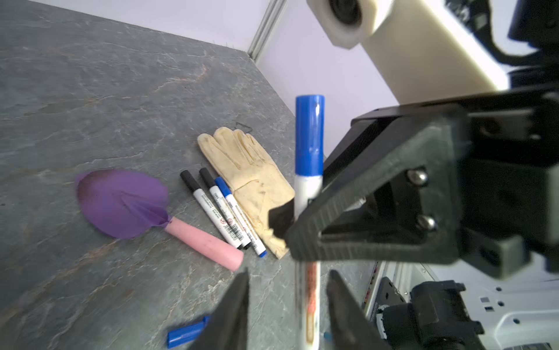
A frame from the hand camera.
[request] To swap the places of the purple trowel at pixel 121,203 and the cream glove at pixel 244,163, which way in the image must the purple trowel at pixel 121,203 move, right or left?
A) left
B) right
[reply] B)
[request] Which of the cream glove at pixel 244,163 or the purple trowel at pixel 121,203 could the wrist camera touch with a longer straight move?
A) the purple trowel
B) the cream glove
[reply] B)
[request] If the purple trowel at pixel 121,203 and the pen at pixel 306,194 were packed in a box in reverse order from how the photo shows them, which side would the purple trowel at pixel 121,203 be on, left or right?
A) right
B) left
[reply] A)
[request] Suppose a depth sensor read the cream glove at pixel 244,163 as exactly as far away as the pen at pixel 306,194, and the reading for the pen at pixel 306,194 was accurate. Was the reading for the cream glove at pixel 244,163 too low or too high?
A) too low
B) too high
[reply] A)
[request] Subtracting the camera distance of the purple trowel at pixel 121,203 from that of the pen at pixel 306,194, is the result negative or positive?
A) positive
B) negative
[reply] B)
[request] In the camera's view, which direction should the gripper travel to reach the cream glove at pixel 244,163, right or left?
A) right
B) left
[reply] B)
